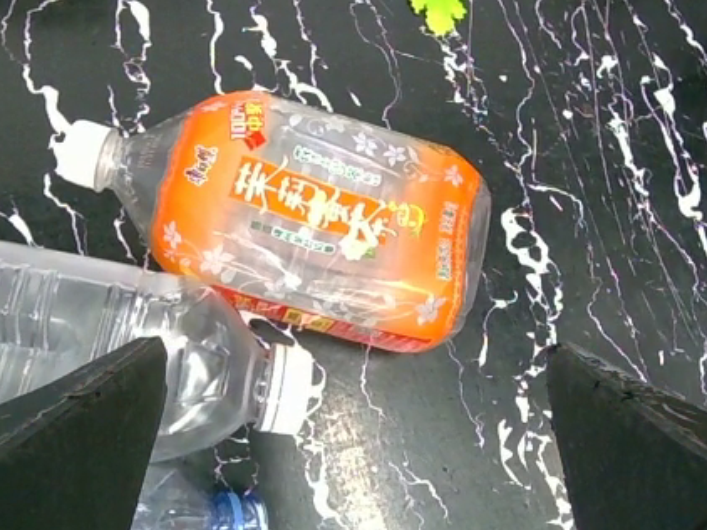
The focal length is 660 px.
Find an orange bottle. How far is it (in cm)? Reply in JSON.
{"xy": [342, 227], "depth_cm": 29.3}
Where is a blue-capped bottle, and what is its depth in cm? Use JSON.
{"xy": [188, 529], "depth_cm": 28.3}
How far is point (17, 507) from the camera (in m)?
0.09
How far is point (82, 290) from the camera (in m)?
0.26
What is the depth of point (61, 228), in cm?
33.8
